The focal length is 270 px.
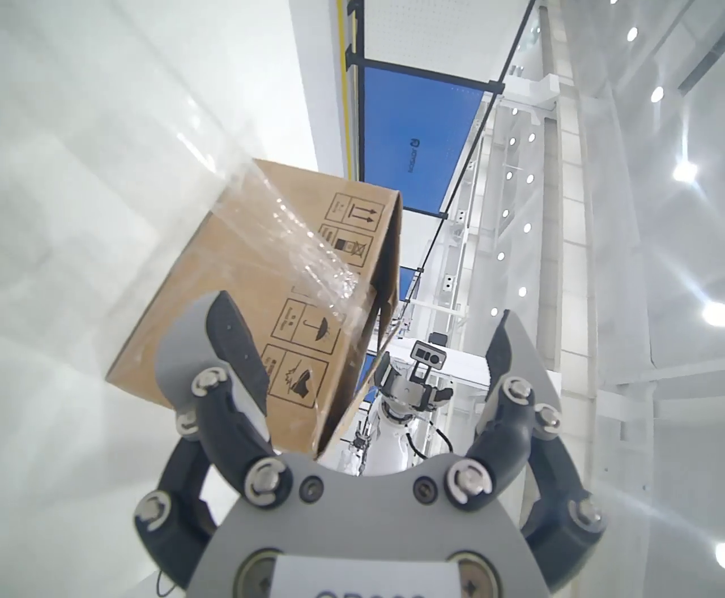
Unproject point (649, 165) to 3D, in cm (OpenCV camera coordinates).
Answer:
(479.1, -229.7, 419.3)

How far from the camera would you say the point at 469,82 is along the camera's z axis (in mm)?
1846

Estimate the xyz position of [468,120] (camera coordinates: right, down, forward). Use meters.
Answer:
(0.780, -1.405, 2.084)

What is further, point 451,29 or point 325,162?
point 325,162

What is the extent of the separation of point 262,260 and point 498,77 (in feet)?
7.706

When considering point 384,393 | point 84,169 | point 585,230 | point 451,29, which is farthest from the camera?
point 585,230

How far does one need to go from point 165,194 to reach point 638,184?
6728mm

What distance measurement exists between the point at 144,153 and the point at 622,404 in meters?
6.294

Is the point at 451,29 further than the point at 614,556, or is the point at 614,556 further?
the point at 614,556

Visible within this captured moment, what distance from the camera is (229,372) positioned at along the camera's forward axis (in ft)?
0.270

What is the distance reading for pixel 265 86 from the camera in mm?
265

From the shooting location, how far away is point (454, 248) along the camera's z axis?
6.973m

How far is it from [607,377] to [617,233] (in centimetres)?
265.1

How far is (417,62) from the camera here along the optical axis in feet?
5.997

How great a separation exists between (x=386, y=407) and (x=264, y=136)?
1.568 ft

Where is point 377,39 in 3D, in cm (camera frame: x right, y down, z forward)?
(5.2, -179.4, 178.0)

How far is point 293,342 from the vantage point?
0.648 ft

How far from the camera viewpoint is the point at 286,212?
24.3cm

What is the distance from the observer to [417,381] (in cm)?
50.7

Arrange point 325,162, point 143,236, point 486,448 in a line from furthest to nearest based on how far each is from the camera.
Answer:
point 325,162, point 143,236, point 486,448

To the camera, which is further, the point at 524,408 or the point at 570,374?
the point at 570,374

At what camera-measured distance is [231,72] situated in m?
0.219

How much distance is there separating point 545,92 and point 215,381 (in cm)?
825.3
